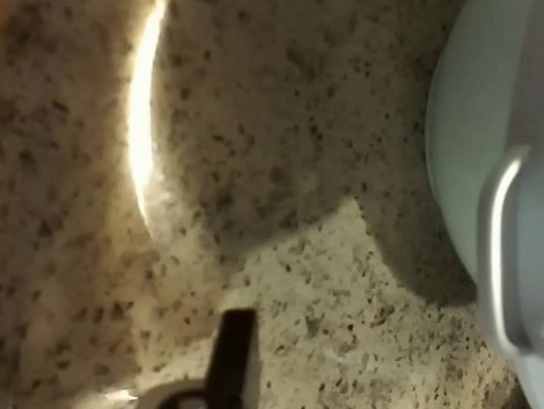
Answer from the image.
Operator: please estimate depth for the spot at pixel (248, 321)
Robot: 0.148 metres
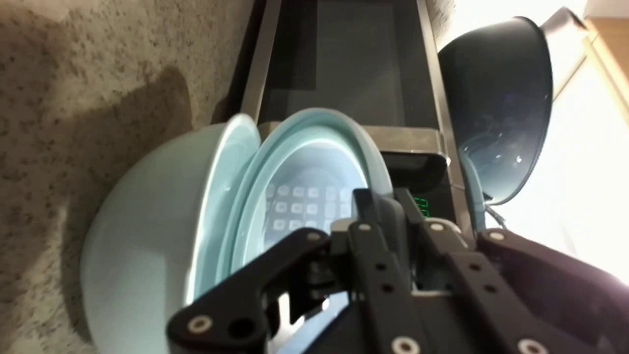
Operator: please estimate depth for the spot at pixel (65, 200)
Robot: 0.183 metres
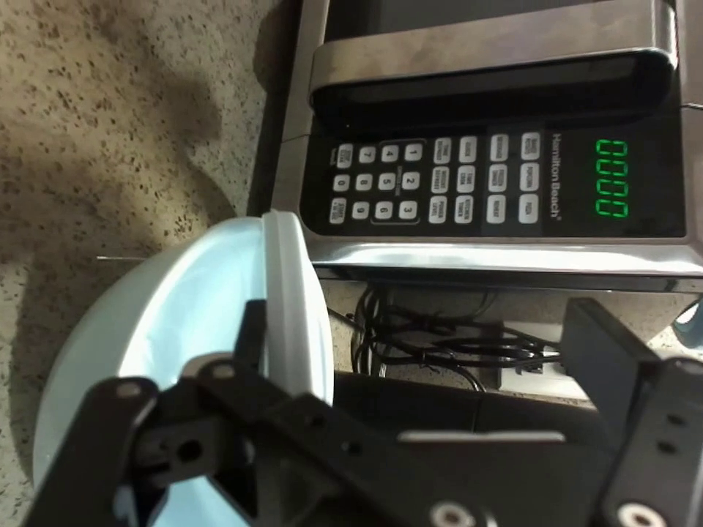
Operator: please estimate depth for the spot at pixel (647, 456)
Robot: 0.085 metres
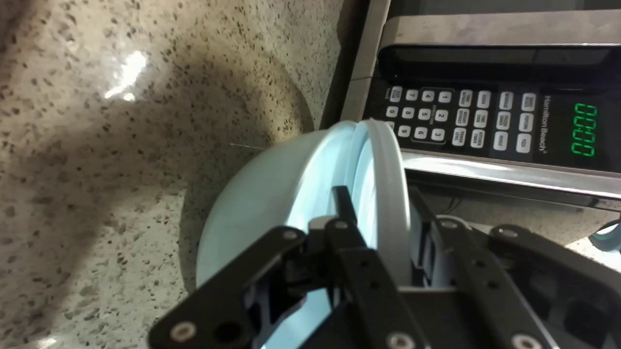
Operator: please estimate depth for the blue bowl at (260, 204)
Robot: 0.178 metres
